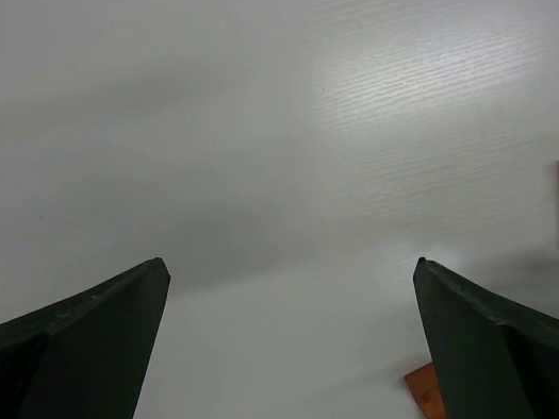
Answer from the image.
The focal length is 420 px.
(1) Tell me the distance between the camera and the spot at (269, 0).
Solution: 10.9 inches
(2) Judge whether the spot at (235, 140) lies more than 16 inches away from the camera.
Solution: No
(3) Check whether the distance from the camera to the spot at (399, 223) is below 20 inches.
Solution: Yes
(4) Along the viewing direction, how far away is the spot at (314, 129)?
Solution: 11.7 inches
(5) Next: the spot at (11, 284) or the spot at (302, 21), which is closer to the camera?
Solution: The spot at (302, 21)
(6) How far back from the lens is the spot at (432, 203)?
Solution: 12.2 inches
